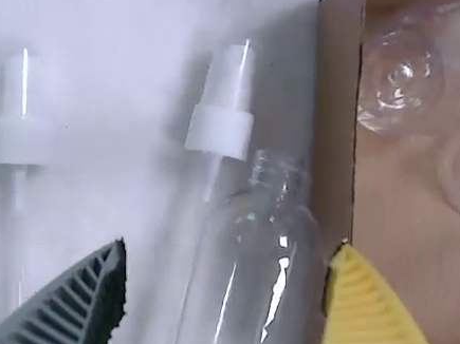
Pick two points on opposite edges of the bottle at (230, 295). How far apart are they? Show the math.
True size: about 4.9 cm
Edge pixels: (187, 286), (307, 312)
Apparent size = sqrt((307 - 187)^2 + (312 - 286)^2) = 123 px
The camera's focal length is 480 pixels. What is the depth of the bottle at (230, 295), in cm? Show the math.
Distance = focal length * true size / apparent size = 480 * 4.9 / 123 = 19.1 cm
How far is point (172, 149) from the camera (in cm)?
19.1
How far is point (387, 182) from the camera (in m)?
0.189
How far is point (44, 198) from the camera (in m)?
0.192
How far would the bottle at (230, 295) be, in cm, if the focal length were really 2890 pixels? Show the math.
Distance = focal length * true size / apparent size = 2890 * 4.9 / 123 = 115.1 cm
